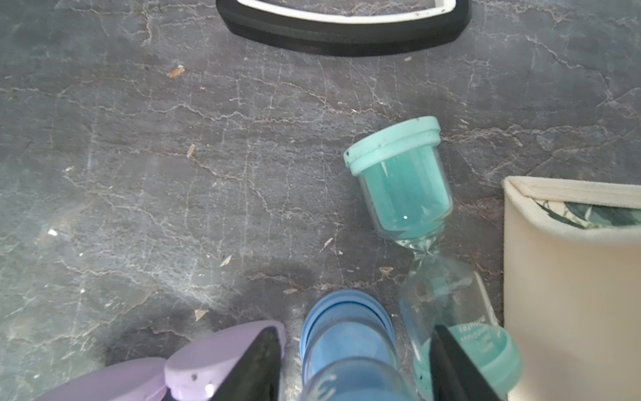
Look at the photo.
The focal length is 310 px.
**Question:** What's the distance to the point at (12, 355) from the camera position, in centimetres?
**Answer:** 15.8 centimetres

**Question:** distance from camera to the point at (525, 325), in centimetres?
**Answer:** 13.3 centimetres

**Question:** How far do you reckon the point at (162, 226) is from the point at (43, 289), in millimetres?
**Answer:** 56 millimetres

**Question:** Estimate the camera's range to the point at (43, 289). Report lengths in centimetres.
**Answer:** 16.0 centimetres

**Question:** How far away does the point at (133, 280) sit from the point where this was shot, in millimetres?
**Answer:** 158 millimetres

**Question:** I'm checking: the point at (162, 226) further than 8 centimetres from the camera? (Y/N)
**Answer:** Y

